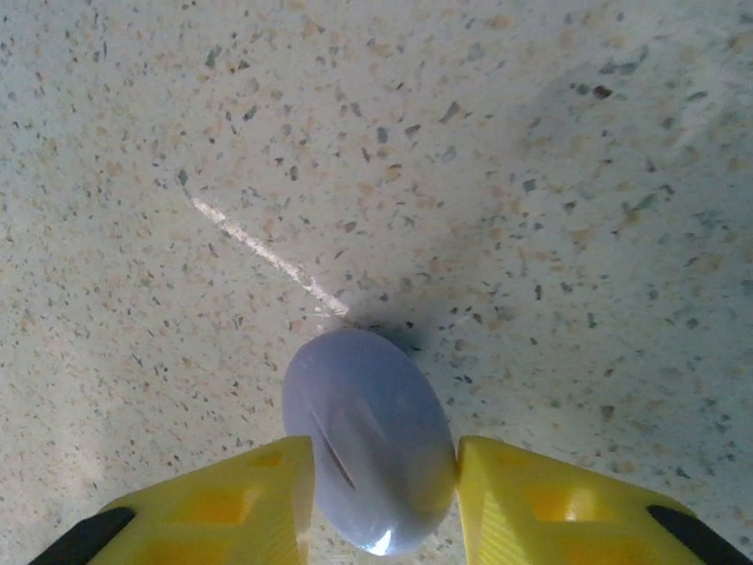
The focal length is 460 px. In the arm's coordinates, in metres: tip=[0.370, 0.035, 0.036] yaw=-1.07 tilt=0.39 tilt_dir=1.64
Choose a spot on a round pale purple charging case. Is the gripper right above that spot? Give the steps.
Round pale purple charging case: at (372, 441)
Where the gripper would land: (385, 458)
Gap right in the image ≈ 0.000 m
Gap up in the image ≈ 0.009 m
Image right, in the arm's axes = (cos(yaw), sin(yaw)) = (cos(-1.07), sin(-1.07)) = (0.480, -0.877)
Image up, in the arm's axes = (-sin(yaw), cos(yaw)) = (0.877, 0.480)
Move = gap right × image right + gap up × image up = 0.000 × (0.480, -0.877) + 0.009 × (0.877, 0.480) = (0.008, 0.004) m
Goal = tip + move = (0.370, 0.035) + (0.008, 0.004) = (0.378, 0.039) m
Distance to move = √(0.008² + 0.004²) = 0.009 m
Lined up (within 0.02 m)? 0.009 < 0.02, so yes
